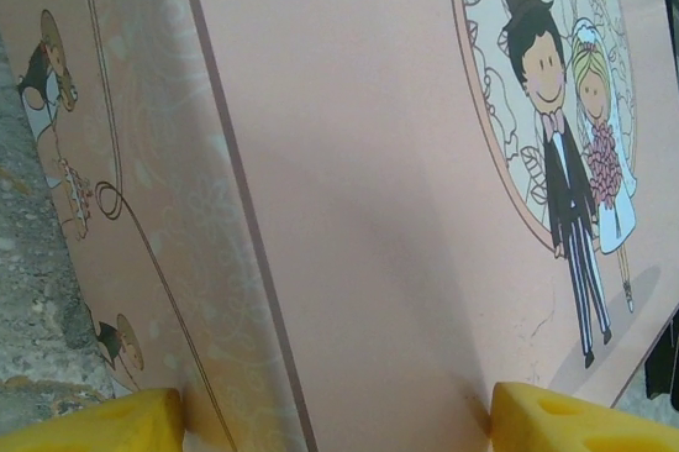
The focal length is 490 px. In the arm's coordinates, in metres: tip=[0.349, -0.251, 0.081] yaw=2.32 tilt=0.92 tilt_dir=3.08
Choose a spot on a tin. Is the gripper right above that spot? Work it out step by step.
Tin: pixel (394, 182)
Spot straight below the gripper: (332, 414)
Gap right in the image ≈ -0.006 m, after correcting for the viewing angle (in raw pixels, the point is right of the landing spot)
Gap up in the image ≈ 0.041 m
Image right, in the arm's axes = (cos(yaw), sin(yaw)) = (cos(2.32), sin(2.32)) = (-0.681, 0.732)
Image up, in the arm's axes = (-sin(yaw), cos(yaw)) = (-0.732, -0.681)
Move = gap right * image right + gap up * image up = -0.006 * (-0.681, 0.732) + 0.041 * (-0.732, -0.681) = (-0.026, -0.032) m
Target = tip + move = (0.349, -0.251) + (-0.026, -0.032) = (0.323, -0.283) m
Distance to move = sqrt((-0.026)^2 + (-0.032)^2) = 0.041 m
Lined up (within 0.02 m)? 0.041 >= 0.02, so no
